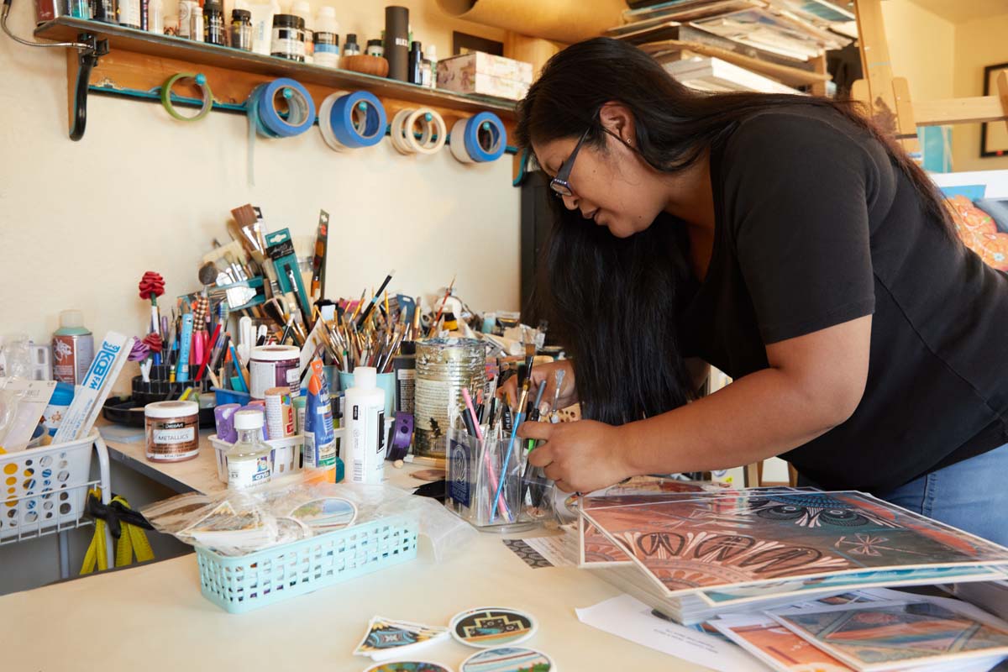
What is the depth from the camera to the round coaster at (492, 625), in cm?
67.7
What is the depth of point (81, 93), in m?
1.39
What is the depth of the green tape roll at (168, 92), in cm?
153.0
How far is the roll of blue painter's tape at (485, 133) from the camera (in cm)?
202.5
